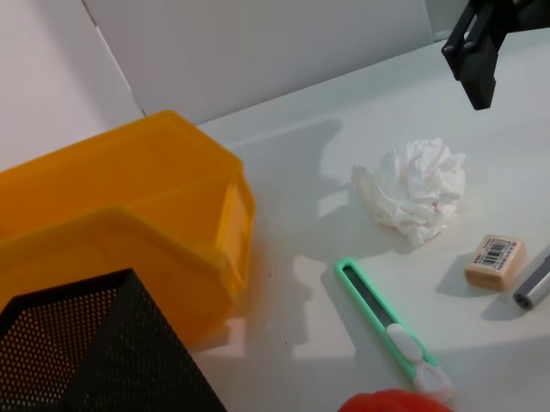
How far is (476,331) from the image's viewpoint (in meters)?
0.278

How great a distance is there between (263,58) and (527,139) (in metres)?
0.396

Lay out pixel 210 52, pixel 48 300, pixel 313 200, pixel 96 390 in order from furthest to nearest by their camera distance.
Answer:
pixel 210 52 → pixel 313 200 → pixel 48 300 → pixel 96 390

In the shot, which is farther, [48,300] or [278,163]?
[278,163]

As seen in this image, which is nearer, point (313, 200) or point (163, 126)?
point (163, 126)

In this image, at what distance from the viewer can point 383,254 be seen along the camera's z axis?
0.359m

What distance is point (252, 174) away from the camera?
544mm

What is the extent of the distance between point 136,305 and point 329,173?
285 mm

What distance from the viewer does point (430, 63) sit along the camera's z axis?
61.3cm

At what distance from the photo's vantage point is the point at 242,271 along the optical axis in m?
0.342

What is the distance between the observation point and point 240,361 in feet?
1.066

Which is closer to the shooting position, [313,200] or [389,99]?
[313,200]

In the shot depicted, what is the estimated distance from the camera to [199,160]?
0.414 meters

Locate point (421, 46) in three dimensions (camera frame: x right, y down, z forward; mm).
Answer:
(200, -212, 691)

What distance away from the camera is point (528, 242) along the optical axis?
1.044 feet

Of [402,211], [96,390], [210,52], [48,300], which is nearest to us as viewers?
[96,390]

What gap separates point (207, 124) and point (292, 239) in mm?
366

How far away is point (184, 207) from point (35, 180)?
0.121 meters

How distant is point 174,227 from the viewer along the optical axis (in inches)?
16.94

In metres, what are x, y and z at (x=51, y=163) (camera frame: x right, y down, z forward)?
(-0.172, -0.035, 0.417)

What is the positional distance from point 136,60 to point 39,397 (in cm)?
55.9

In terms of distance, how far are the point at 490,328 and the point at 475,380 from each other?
0.034 meters

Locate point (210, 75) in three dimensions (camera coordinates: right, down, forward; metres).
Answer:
(-0.080, -0.185, 0.730)
